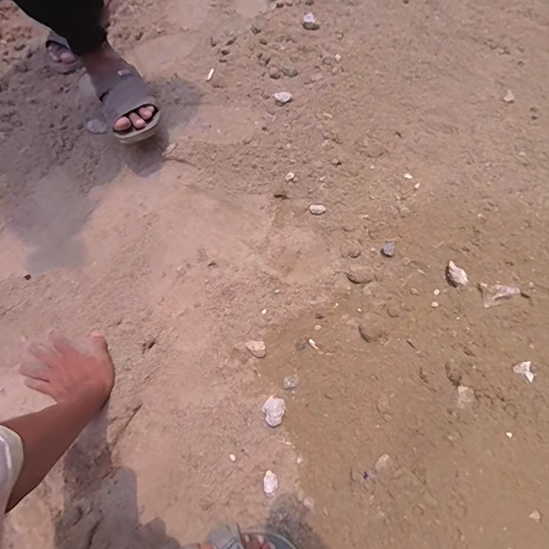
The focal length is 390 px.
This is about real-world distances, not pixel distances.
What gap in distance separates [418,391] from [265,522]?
11.25 inches

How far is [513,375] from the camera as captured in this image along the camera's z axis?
0.572 m

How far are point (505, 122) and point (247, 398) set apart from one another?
702 millimetres

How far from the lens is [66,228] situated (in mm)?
737

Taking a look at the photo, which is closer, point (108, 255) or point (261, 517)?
point (261, 517)

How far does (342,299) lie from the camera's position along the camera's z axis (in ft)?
2.131

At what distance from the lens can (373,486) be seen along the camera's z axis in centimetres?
51.9

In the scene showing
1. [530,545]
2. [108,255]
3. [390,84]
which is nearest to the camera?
[530,545]

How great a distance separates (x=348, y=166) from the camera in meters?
0.730

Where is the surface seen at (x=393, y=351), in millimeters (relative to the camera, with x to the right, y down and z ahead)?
(184, 119, 598)

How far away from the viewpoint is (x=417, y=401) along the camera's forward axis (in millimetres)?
552

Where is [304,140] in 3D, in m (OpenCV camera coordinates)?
(0.060, -0.262, 0.750)

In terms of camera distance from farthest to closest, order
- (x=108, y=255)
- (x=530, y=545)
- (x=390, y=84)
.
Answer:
(x=390, y=84)
(x=108, y=255)
(x=530, y=545)

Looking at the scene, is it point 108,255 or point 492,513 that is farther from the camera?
point 108,255

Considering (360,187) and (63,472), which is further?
(360,187)

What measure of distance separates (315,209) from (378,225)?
118 mm

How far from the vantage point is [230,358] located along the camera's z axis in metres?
0.639

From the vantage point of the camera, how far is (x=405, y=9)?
853mm

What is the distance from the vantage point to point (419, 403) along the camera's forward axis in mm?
550

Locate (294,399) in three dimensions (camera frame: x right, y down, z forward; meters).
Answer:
(0.031, 0.192, 0.603)

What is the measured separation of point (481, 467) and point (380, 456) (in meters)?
0.144

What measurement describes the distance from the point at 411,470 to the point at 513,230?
17.03 inches

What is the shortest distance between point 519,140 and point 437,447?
1.902 ft
